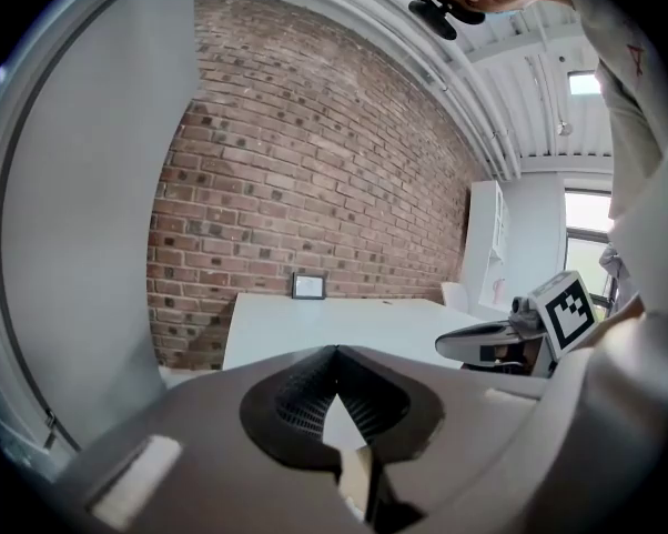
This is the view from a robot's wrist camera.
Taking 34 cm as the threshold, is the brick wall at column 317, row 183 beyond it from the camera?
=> Yes.
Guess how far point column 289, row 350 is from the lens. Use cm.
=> Depth: 36.1 cm.
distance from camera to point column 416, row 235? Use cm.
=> Point column 416, row 235 sits about 109.0 cm away.
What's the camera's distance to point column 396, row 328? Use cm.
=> About 60.7 cm.
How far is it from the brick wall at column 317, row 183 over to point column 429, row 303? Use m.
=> Roughly 1.073 m in a straight line.
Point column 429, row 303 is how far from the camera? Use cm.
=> 110.9 cm from the camera.
